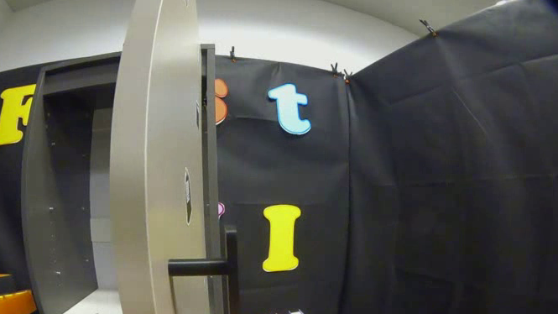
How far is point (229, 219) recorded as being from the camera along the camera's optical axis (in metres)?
0.957

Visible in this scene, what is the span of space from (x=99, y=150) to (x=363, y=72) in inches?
44.00

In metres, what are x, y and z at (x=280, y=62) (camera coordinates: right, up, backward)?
(0.024, 0.517, -1.223)

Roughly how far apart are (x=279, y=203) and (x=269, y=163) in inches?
7.22

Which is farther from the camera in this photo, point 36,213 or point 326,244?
point 326,244

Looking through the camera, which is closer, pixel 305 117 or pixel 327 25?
pixel 305 117

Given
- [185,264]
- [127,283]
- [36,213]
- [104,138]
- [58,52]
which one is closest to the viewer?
[127,283]

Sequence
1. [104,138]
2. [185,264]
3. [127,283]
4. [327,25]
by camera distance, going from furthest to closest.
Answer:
[327,25]
[104,138]
[185,264]
[127,283]

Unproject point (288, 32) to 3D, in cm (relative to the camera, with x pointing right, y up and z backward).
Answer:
(8.2, 80.1, -136.8)

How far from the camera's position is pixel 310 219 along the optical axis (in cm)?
104.2

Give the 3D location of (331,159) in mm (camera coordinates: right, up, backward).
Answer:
(227, -5, -1136)

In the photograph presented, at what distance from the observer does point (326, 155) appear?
3.723 feet

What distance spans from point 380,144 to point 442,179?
1.058 feet

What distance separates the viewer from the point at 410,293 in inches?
29.45

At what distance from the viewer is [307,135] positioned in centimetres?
113.7

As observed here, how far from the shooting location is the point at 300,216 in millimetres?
1034

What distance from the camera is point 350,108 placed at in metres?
1.227

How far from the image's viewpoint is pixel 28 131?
0.356 m

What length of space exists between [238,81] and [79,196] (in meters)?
0.827

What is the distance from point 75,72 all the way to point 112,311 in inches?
24.08

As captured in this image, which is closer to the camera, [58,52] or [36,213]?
[36,213]

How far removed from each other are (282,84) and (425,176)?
0.735 metres

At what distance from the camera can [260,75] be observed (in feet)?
3.831
